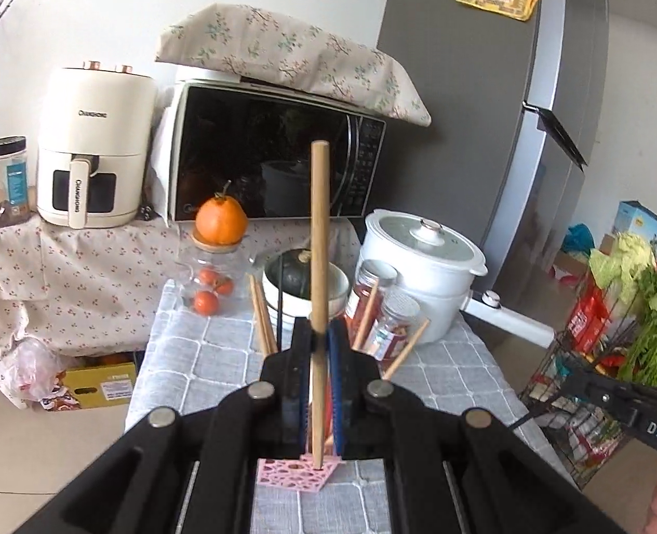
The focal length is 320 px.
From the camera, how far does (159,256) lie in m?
0.56

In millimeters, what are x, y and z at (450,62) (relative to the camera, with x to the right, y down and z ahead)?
(328, -533, 673)

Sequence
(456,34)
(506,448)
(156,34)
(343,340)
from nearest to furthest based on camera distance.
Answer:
(506,448) < (343,340) < (156,34) < (456,34)

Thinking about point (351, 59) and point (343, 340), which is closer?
point (343, 340)

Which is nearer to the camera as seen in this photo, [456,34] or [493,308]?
[493,308]

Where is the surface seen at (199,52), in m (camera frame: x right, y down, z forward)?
(-0.182, -0.301, 0.350)

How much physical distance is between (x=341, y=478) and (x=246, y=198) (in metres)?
0.49

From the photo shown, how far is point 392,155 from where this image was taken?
88.5cm

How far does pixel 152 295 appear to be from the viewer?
22.99 inches

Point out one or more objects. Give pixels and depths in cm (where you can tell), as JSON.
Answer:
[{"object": "pink perforated holder", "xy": [305, 475], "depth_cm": 26.5}, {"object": "wooden chopstick", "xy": [319, 243]}]

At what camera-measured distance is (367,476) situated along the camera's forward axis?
317mm

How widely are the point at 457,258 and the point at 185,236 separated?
0.50 meters

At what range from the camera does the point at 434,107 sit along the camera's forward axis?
2.444 feet

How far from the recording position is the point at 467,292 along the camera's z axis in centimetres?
53.8

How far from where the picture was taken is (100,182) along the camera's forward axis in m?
0.44

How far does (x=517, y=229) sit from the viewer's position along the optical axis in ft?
2.05

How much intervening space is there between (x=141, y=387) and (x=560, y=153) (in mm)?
1033

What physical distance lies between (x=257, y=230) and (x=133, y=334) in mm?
348
